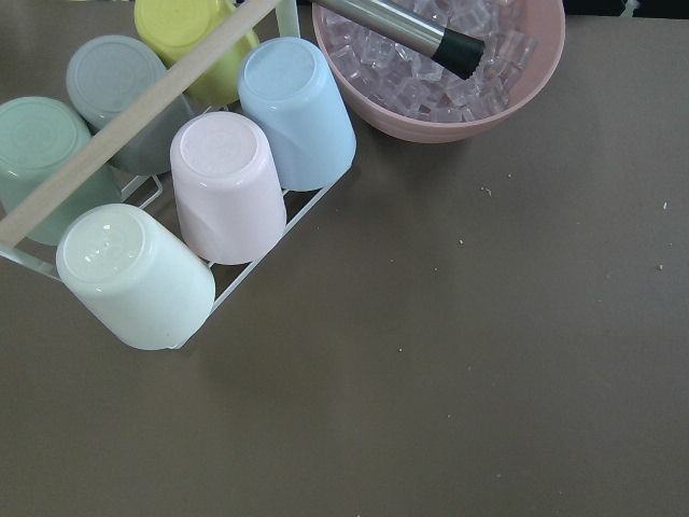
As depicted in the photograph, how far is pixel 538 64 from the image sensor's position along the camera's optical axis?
1.326 feet

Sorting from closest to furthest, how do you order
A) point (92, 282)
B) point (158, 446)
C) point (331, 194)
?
point (92, 282) → point (158, 446) → point (331, 194)

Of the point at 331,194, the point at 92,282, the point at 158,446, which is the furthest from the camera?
the point at 331,194

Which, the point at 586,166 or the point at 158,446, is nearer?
the point at 158,446

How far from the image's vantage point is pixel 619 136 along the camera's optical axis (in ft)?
1.56

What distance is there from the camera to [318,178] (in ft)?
1.16

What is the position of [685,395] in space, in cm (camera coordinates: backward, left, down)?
(-42.3, -28.9, 11.4)

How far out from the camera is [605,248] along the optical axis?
450 mm

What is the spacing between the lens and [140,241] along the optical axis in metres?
0.27

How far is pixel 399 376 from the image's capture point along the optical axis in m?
0.42

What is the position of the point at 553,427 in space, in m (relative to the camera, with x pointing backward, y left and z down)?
(-0.413, -0.173, 0.137)

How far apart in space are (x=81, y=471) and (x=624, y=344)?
46.0 cm

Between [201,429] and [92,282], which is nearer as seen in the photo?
[92,282]

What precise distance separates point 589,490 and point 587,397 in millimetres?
73

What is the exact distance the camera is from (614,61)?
19.46 inches

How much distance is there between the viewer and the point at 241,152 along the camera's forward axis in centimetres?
28.8

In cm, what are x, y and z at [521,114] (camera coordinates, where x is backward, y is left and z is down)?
(-47.7, -16.8, -14.0)

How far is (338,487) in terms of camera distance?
397 mm

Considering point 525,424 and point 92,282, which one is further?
point 525,424

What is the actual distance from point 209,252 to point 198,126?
8.4 centimetres

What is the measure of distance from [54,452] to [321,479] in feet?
0.70

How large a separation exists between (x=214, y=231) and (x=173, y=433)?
0.619 feet

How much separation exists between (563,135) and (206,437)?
1.371ft
